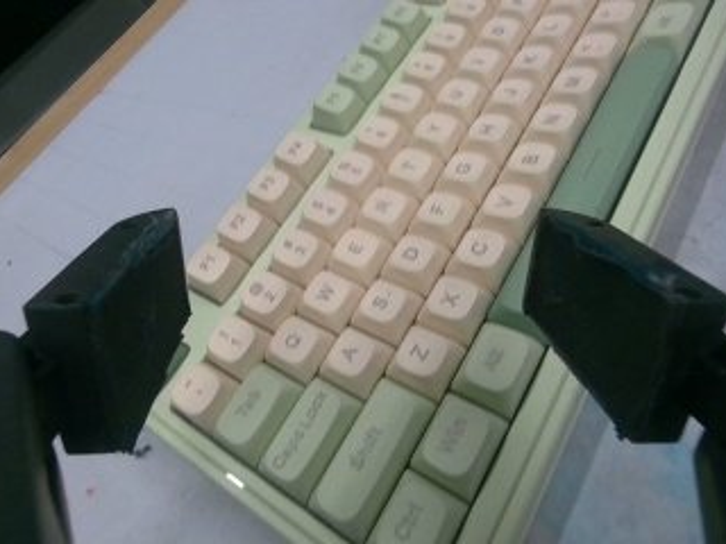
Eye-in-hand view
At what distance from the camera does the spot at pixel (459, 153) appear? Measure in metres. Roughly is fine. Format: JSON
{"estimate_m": 0.18}

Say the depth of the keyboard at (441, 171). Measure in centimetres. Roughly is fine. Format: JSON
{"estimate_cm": 18}

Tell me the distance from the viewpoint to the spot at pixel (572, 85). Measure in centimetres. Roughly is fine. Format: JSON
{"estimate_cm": 18}

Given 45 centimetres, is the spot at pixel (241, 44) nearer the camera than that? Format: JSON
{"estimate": true}

